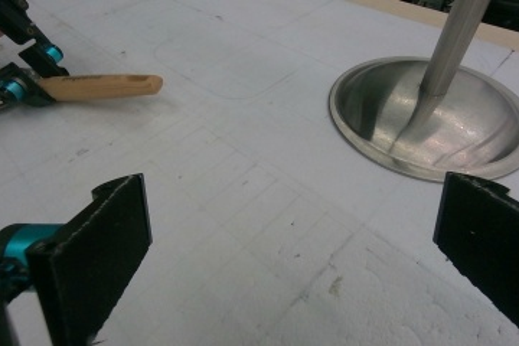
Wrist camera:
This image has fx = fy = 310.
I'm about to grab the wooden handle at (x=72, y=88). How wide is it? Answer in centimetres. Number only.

1.9

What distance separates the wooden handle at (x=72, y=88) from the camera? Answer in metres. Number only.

0.260

